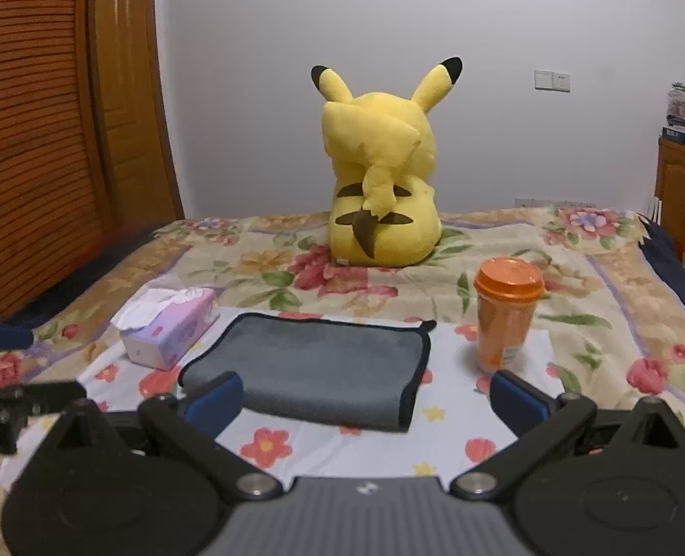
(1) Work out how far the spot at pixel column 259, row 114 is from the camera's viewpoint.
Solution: 174.8 cm
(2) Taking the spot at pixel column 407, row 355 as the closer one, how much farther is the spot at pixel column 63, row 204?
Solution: 32.7 cm
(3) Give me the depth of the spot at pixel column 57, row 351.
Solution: 56.2 cm
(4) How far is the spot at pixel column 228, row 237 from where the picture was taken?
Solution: 104.0 cm
